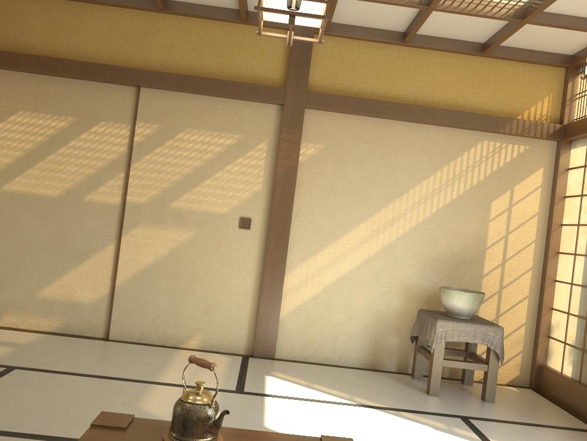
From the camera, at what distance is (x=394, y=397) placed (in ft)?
12.8

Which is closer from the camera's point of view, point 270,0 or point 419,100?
point 270,0

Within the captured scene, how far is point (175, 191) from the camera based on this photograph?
4.64 m

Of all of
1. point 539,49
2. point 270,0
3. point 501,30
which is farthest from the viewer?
point 539,49

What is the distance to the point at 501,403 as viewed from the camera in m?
4.09

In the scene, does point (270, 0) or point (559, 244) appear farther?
point (559, 244)

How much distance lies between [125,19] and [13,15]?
3.17ft

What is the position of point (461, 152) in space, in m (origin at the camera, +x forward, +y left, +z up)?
(4.76, -1.51, 0.61)

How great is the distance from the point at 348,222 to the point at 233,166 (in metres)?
1.13

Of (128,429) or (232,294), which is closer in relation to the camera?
(128,429)

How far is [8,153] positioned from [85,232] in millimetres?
961

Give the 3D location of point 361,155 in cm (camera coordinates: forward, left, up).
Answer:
(471, -61, 58)

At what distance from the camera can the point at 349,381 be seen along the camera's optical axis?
13.7ft

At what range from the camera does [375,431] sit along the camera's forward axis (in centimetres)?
317

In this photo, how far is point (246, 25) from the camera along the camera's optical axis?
4.68 m

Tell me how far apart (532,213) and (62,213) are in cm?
420

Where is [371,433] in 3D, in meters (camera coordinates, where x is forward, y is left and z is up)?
(3.13, -0.46, -1.26)

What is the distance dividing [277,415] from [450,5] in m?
3.15

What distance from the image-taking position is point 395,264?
186 inches

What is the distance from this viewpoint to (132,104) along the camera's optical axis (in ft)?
15.3

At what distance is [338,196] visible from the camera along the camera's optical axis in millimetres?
4701

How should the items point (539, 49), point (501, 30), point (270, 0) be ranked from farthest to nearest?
point (539, 49) > point (501, 30) > point (270, 0)

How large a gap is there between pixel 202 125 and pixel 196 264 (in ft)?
4.04
